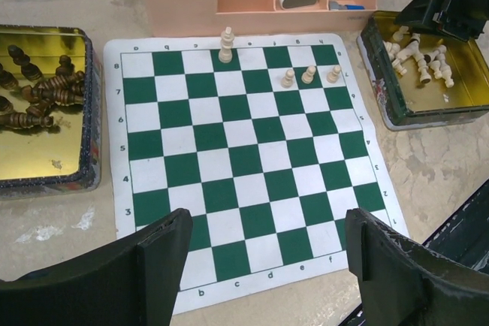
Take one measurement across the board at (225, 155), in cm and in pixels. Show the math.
Real size ~ 33.4 cm
Endpoints: (113, 186), (368, 116)
Size in pixels = sqrt((368 - 113)**2 + (186 - 116)**2) = 264 px
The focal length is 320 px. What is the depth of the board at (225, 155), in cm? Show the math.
Distance = focal length * real size / size in pixels = 320 * 33.4 / 264 = 40.5 cm
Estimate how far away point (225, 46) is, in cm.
40.7
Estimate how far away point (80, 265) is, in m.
0.080
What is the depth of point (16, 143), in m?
0.337
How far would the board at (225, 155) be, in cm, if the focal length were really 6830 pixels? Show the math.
Distance = focal length * real size / size in pixels = 6830 * 33.4 / 264 = 864.1 cm
